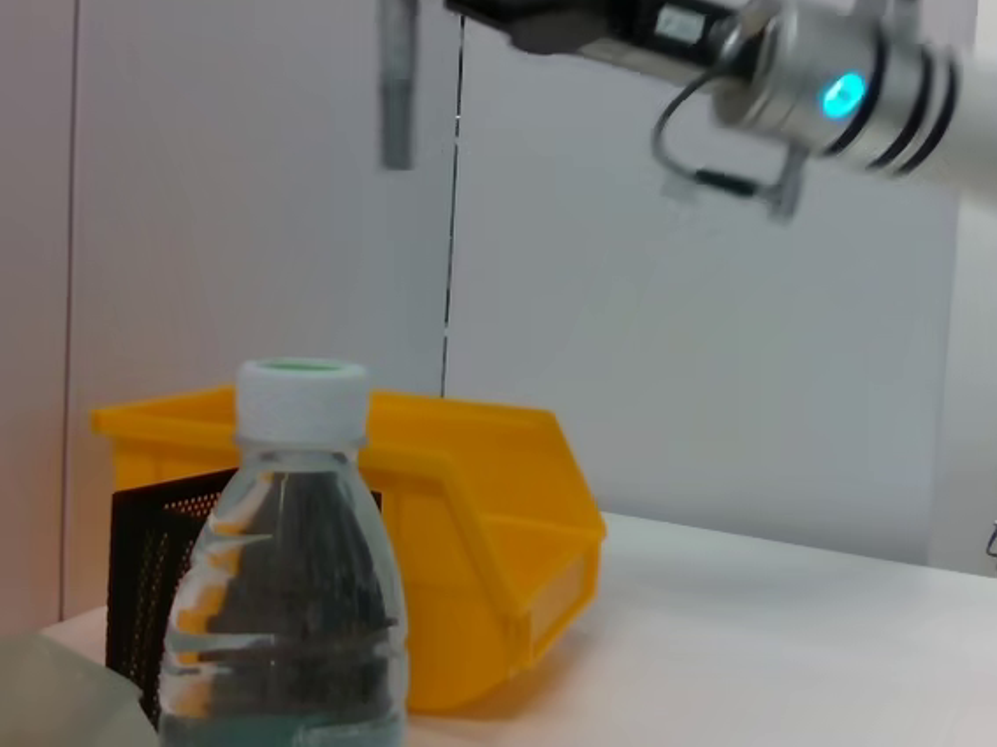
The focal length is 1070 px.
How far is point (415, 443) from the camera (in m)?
0.605
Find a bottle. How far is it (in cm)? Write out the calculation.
Location: (287, 619)
Opposite edges: (194, 553), (392, 553)
Apparent size = 392 - 194 = 198 px
Physical size: about 4.8 cm
Distance from the camera = focal length * physical size / apparent size = 1070 * 4.8 / 198 = 25.9 cm
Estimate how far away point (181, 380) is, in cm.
64.2
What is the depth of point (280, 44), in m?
0.704
